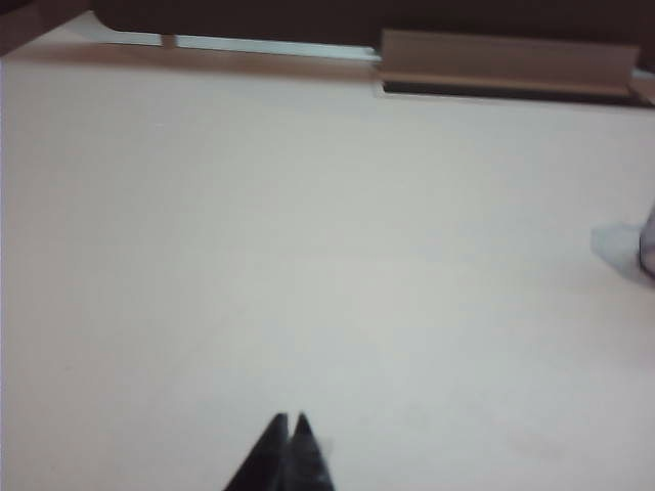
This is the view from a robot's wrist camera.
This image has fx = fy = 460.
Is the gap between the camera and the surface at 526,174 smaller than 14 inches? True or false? false
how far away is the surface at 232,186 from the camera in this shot approx. 15.9 inches
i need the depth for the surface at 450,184 approx. 17.0 inches
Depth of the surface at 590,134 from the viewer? approx. 21.5 inches
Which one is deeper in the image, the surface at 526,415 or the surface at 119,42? the surface at 119,42
